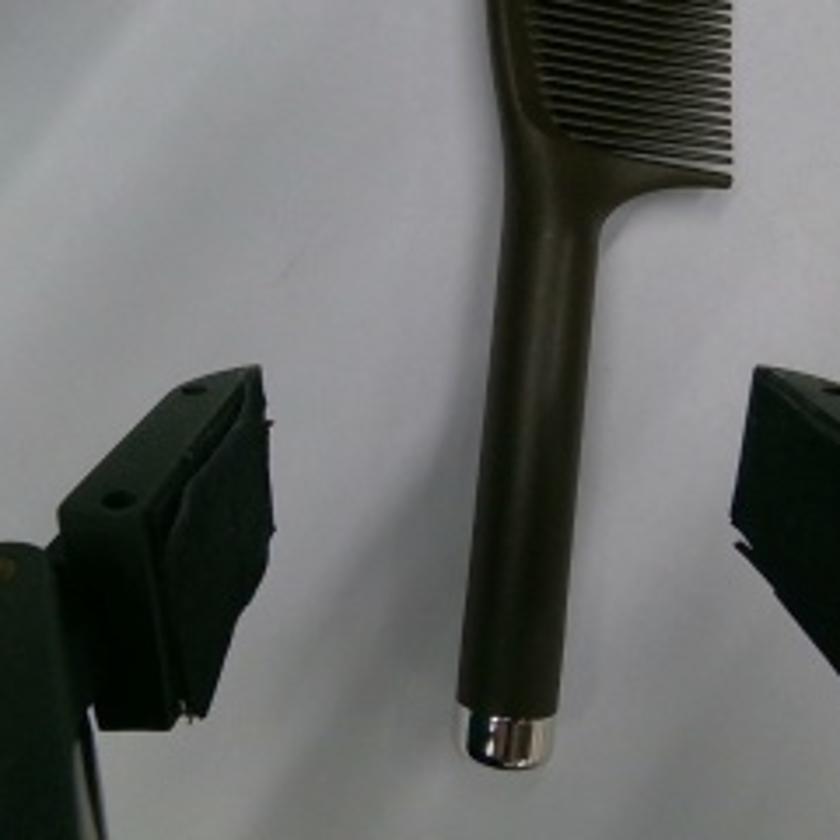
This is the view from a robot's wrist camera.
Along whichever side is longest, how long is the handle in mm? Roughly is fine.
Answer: 103 millimetres
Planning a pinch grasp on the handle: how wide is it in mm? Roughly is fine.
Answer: 17 millimetres
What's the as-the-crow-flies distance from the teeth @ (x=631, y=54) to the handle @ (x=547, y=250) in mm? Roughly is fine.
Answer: 45 millimetres
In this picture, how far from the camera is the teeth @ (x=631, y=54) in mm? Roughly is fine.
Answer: 148 millimetres
